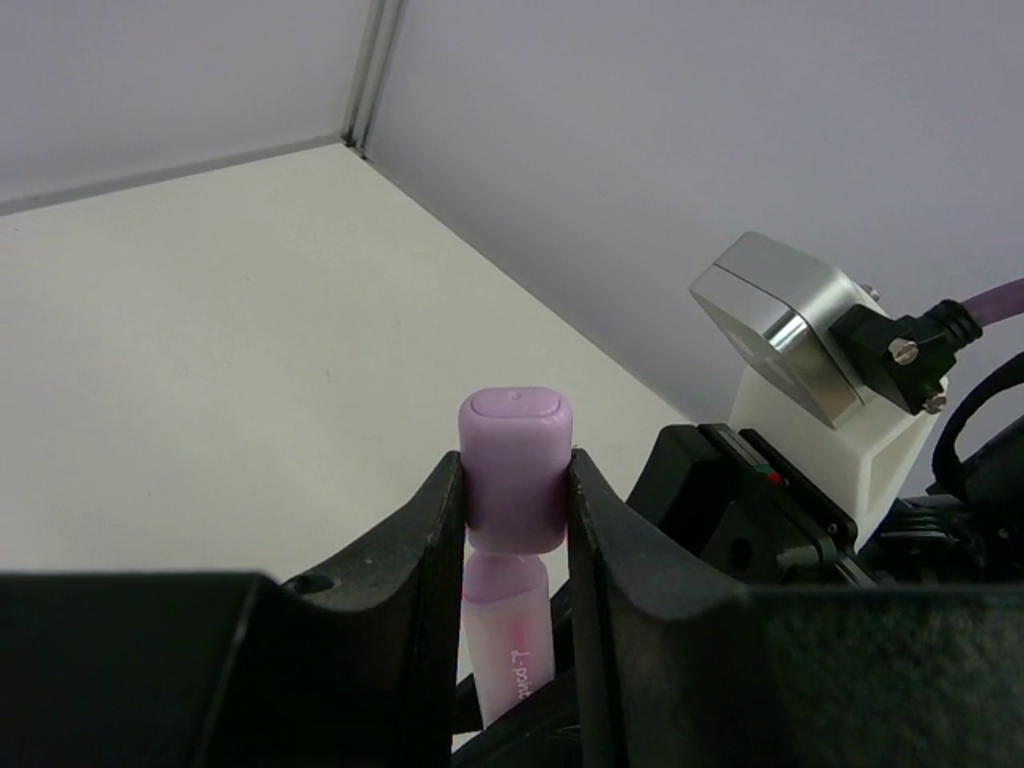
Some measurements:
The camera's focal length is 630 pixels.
How wide must the gripper open to fit around the stubby light purple cap @ 514,428? Use metres.
=> 0.021 m
How long is the stubby light purple cap @ 514,428 in reality? Use metres.
=> 0.038 m
